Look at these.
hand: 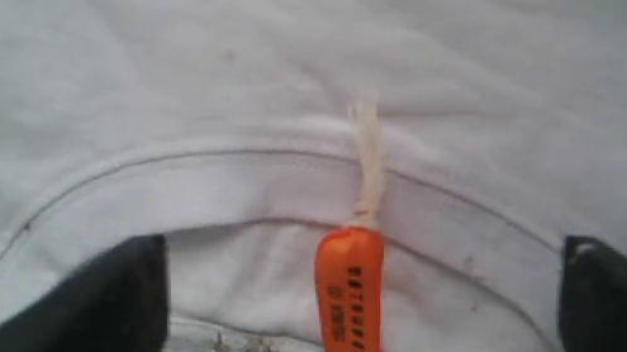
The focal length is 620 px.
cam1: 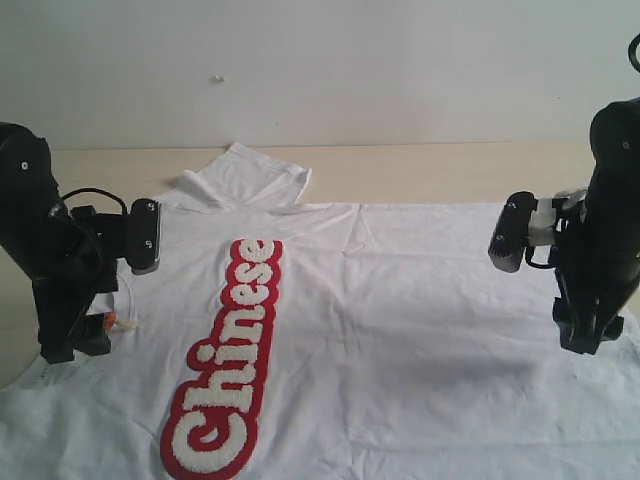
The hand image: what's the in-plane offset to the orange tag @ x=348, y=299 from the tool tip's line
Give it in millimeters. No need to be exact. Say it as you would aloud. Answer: left four millimetres, down ten millimetres
